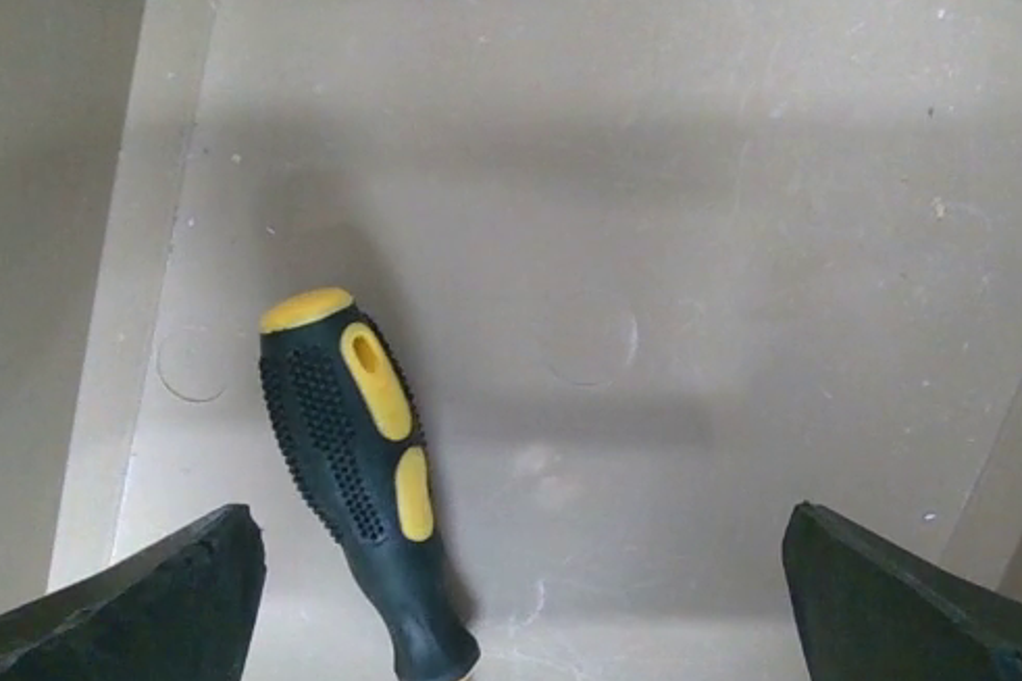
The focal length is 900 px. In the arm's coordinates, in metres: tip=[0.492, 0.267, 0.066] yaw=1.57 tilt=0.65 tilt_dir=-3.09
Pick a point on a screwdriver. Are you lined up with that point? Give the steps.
Screwdriver: at (340, 400)
Where the gripper would land if it went straight down: (536, 457)
Offset right in the image ≈ -0.035 m
Offset up in the image ≈ 0.017 m
Image right, in the arm's axes = (cos(yaw), sin(yaw)) = (cos(1.57), sin(1.57)) = (0.001, 1.000)
Image up, in the arm's axes = (-sin(yaw), cos(yaw)) = (-1.000, 0.001)
Move = offset right × image right + offset up × image up = -0.035 × (0.001, 1.000) + 0.017 × (-1.000, 0.001) = (-0.017, -0.035) m
Target = tip + move = (0.492, 0.267) + (-0.017, -0.035) = (0.475, 0.232) m
Distance to move = √((-0.017)² + (-0.035)²) = 0.039 m
Lined up (within 0.02 m)? 0.039 ≥ 0.02, so no
